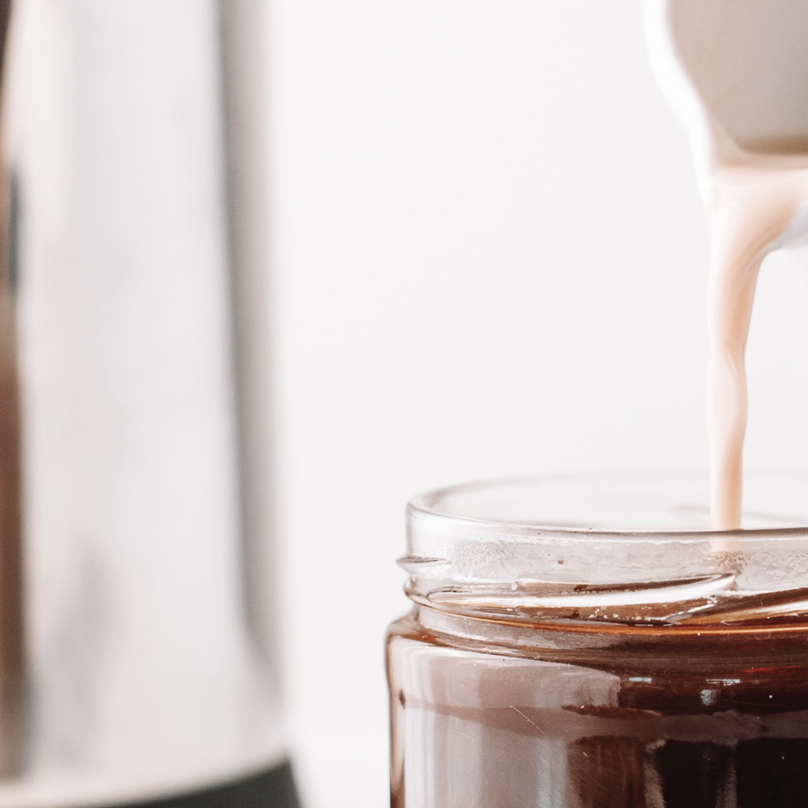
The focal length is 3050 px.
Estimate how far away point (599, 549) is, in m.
0.420
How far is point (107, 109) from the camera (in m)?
0.566
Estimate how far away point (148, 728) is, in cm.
59.2
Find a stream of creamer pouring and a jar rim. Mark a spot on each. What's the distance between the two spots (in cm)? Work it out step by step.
Stream of creamer pouring: pixel (730, 299), depth ≈ 44.7 cm
Jar rim: pixel (685, 562), depth ≈ 41.8 cm
Difference across the image ≈ 4.0 cm
Depth difference = 44.7 - 41.8 = 2.9 cm
Straight-line distance = sqrt(difference across the image^2 + depth difference^2) = sqrt(4.0^2 + 2.9^2) = 4.9 cm
